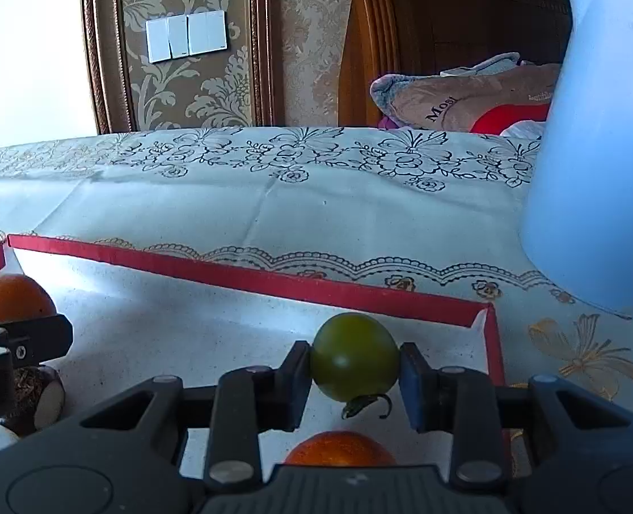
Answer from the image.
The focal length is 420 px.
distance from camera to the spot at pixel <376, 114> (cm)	102.5
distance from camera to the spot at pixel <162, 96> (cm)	80.1
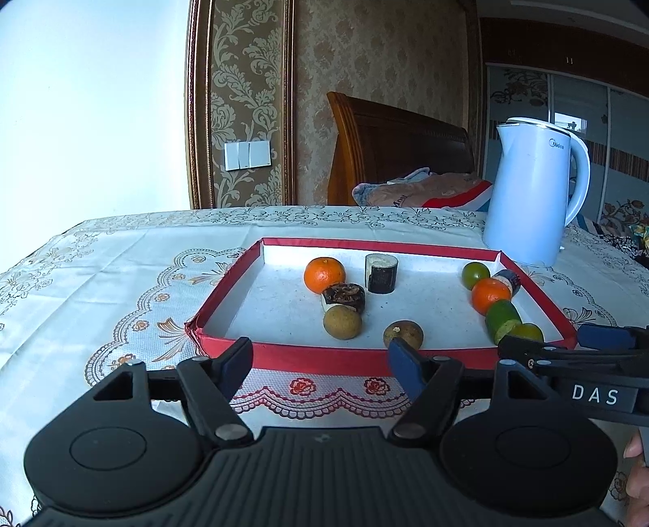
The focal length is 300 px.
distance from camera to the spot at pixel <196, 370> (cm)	8.7
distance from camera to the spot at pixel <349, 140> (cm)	116.3
